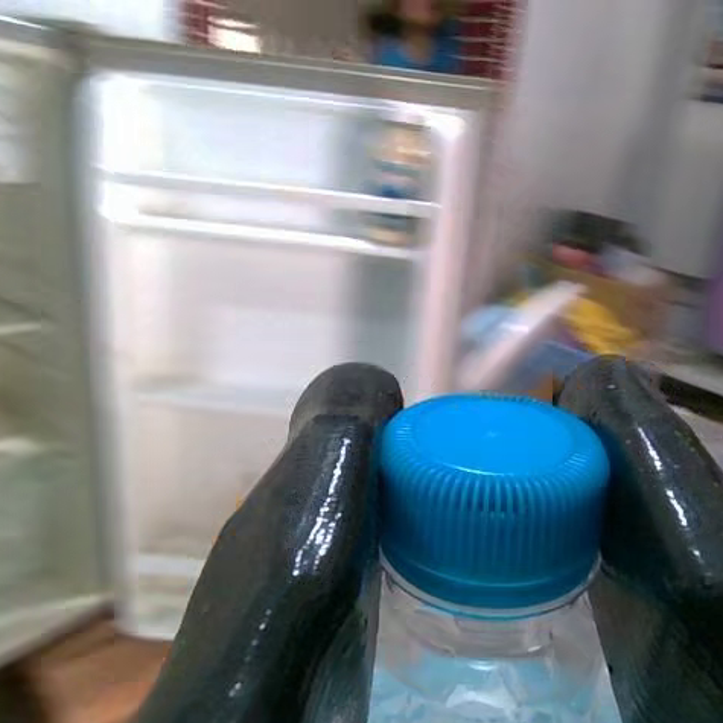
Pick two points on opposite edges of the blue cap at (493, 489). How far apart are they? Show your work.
Physical span ≈ 2.8 cm
Opposite edges: (491, 608), (496, 395)
Span in the image = √((496 - 491)² + (608 - 395)²) = 213 px
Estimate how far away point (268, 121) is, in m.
0.672
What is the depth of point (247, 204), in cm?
65.3
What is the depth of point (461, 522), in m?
0.068
